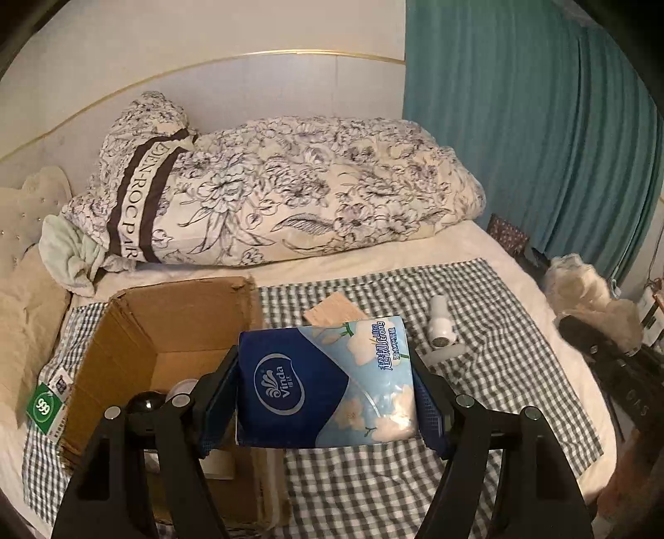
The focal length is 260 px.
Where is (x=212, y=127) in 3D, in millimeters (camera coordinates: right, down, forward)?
(-511, -734, 949)

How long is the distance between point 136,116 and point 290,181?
0.656m

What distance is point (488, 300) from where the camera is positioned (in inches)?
17.93

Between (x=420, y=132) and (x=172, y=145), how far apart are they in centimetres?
80.5

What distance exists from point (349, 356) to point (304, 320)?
0.351 m

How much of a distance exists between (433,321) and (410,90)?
1196mm

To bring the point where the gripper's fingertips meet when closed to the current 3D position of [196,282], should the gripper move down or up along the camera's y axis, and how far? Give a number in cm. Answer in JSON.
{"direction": "up", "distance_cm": 3.7}

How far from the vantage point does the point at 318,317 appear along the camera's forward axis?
41.2 cm

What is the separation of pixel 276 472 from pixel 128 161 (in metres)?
0.682

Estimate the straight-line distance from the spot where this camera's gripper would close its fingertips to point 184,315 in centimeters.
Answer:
27.7

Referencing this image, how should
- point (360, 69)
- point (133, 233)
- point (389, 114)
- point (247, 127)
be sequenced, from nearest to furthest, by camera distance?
point (133, 233)
point (247, 127)
point (360, 69)
point (389, 114)

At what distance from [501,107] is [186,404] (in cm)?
186.3

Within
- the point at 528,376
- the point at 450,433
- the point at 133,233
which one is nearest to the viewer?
the point at 450,433

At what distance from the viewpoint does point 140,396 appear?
252 mm

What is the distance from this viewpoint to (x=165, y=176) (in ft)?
1.477

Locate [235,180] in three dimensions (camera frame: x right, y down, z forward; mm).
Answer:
(-186, -225, 501)

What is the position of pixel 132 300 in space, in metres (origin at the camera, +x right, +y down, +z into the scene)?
(-0.272, 0.023, 0.294)

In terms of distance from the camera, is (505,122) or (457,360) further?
(505,122)

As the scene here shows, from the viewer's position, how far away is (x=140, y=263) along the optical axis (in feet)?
1.909

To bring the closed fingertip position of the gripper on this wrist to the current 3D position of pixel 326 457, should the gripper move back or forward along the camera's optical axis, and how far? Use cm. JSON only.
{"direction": "forward", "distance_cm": 13.4}

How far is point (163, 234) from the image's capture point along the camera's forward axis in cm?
44.9

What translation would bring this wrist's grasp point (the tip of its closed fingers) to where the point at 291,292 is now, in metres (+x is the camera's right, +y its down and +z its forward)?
(-0.059, -0.019, 0.367)

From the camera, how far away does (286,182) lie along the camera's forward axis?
0.526 metres

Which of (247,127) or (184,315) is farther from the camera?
(247,127)

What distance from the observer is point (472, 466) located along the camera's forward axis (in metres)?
0.045

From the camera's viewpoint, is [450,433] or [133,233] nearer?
[450,433]

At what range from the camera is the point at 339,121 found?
2.313 feet
